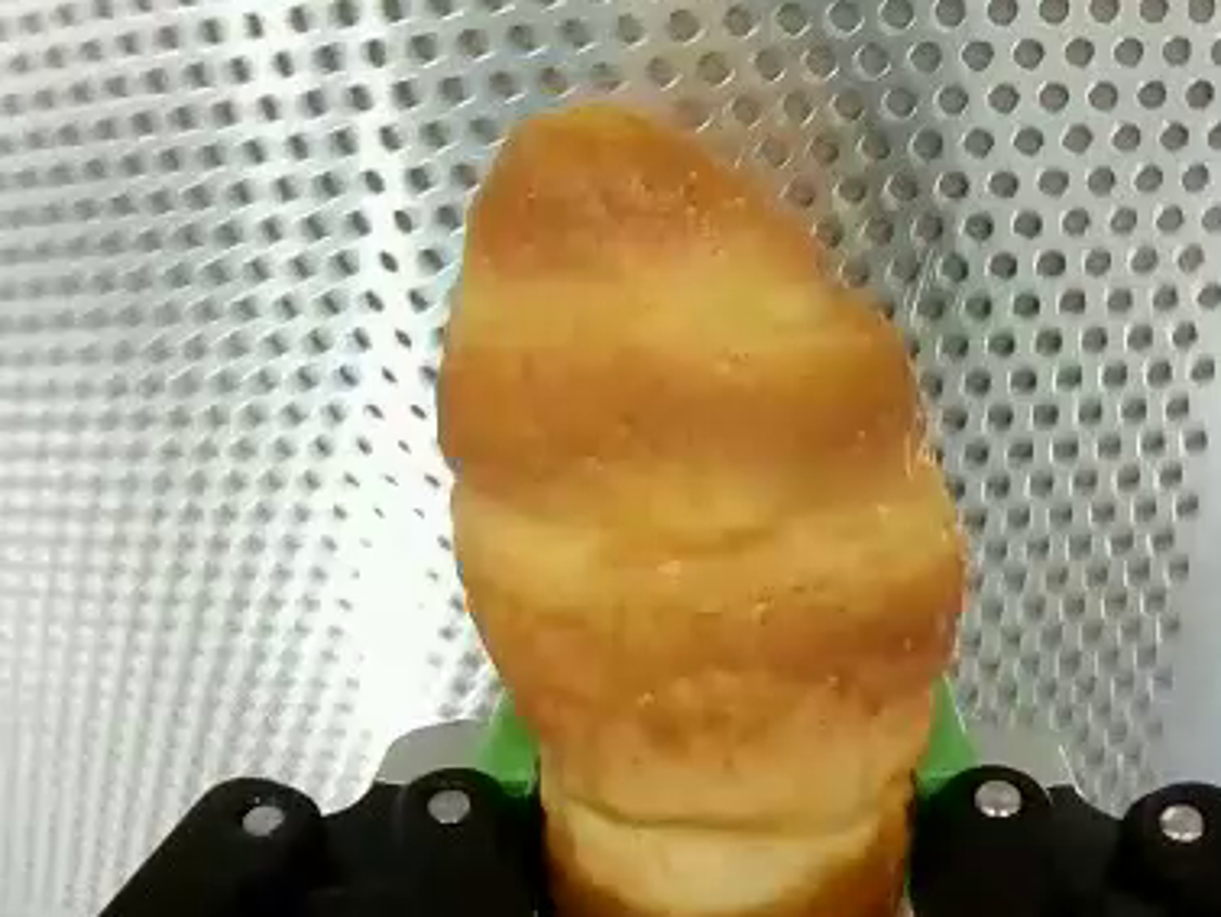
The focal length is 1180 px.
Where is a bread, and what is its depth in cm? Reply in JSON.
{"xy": [697, 464], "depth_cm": 9.9}
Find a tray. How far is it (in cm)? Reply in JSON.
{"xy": [1144, 11], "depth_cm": 17.3}
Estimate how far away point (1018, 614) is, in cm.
21.6
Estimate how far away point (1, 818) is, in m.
0.258
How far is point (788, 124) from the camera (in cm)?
18.2
